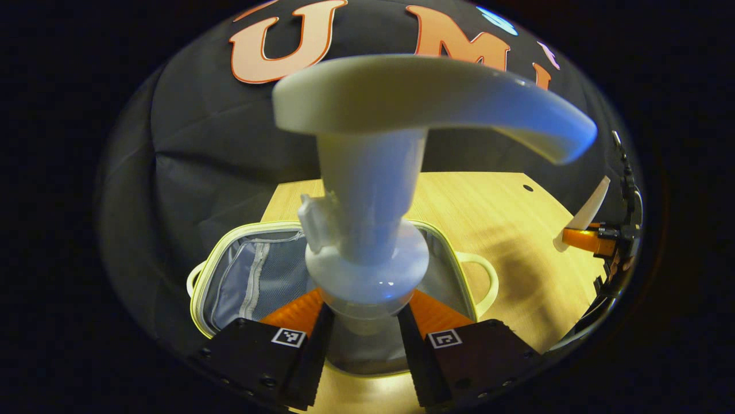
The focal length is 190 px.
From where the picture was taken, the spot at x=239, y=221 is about 560 mm away.
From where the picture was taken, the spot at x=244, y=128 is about 374 mm away.
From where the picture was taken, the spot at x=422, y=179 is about 582 mm away.
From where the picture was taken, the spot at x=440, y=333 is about 64 mm away.
